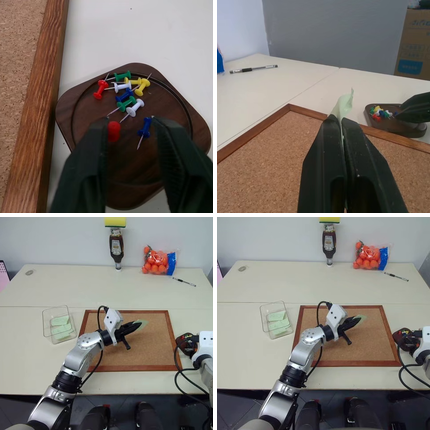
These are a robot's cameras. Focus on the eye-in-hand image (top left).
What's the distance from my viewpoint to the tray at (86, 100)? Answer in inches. 5.1
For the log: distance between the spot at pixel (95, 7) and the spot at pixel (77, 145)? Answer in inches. 7.3
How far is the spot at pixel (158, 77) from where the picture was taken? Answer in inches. 5.6
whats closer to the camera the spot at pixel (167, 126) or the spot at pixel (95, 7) spot at pixel (167, 126)
